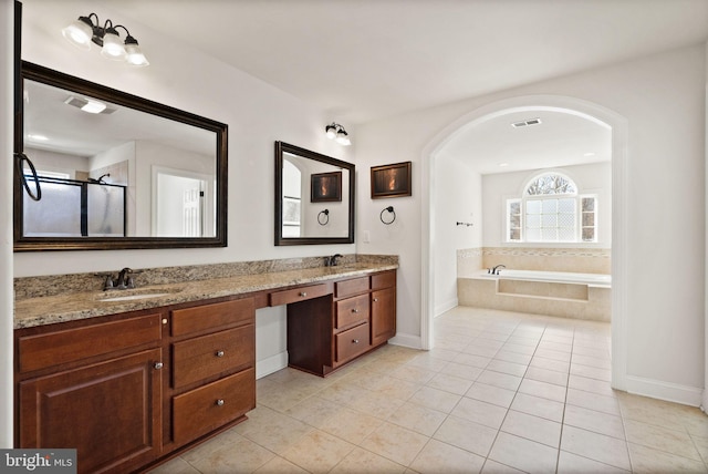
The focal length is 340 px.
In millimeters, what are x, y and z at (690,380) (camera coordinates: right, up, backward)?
(2309, -982, -2320)

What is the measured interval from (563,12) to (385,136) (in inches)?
77.6

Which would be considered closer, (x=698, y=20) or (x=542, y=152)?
(x=698, y=20)

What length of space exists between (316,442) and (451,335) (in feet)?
8.08

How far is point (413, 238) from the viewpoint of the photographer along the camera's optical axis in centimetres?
354

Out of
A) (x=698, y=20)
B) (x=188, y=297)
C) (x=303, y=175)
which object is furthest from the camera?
(x=303, y=175)

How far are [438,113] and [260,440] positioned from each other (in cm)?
312

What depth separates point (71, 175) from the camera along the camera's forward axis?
1.80 meters

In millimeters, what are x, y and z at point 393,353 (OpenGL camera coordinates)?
(388, -1153, -3344)

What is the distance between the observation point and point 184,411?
175cm

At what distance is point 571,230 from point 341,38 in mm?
5888

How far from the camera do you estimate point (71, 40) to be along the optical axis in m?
1.74

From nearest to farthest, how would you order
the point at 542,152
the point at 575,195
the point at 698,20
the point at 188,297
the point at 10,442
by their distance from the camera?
the point at 10,442 → the point at 188,297 → the point at 698,20 → the point at 542,152 → the point at 575,195

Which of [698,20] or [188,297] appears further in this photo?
[698,20]

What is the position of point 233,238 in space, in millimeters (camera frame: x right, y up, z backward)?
(-920, -13, -2594)

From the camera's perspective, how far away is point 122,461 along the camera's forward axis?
1.51 metres

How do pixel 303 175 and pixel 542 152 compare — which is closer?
pixel 303 175

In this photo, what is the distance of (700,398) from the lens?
2275 millimetres

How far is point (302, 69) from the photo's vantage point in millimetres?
2660

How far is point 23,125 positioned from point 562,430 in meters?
3.32

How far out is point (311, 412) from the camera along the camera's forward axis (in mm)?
2229

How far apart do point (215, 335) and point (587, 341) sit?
151 inches

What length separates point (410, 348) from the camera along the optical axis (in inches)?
138
